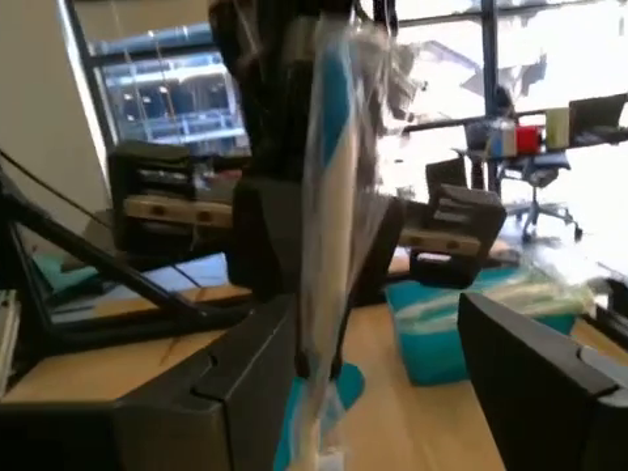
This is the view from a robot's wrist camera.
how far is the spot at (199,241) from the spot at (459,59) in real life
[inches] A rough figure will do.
143 in or so.
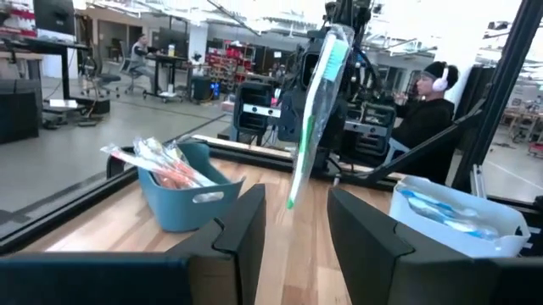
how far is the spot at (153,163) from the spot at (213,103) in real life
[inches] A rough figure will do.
227 in or so.
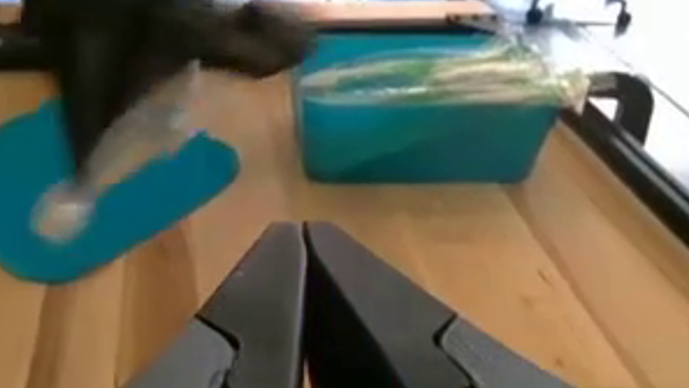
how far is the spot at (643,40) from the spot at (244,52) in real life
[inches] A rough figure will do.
127 in or so.
